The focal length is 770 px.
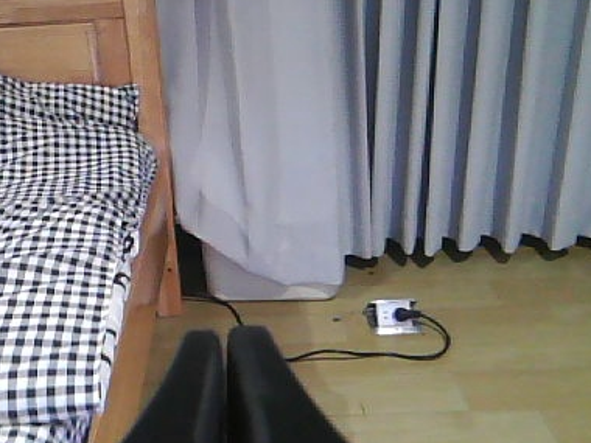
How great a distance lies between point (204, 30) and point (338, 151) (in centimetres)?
40.4

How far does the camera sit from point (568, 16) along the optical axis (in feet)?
6.075

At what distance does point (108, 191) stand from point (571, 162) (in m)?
1.205

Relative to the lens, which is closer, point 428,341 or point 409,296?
point 428,341

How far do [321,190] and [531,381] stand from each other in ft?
1.914

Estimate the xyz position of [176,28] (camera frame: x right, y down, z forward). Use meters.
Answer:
(-0.260, -0.424, 1.664)

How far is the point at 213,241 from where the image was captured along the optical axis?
1723 mm

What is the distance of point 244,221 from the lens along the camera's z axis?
68.49 inches

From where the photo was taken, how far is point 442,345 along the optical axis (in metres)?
1.726

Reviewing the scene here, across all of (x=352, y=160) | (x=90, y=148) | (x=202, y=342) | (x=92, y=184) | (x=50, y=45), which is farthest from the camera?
(x=352, y=160)

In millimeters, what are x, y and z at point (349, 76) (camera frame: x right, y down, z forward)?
(124, -337, 1804)

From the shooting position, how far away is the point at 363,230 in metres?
1.963

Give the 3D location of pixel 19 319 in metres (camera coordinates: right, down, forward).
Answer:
(-0.306, 0.109, 0.840)

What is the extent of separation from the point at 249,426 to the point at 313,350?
1636 millimetres

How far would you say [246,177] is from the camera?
1.702 meters

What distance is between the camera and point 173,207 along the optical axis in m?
1.739

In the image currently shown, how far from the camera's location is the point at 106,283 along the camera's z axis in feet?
3.120

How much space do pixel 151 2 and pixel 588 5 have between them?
0.990 m

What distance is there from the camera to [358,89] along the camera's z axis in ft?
5.958

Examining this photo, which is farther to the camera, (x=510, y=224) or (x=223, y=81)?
(x=510, y=224)

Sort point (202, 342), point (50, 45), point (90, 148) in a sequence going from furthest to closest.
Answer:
point (50, 45), point (90, 148), point (202, 342)

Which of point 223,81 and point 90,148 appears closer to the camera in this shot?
point 90,148

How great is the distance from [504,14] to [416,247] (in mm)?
636
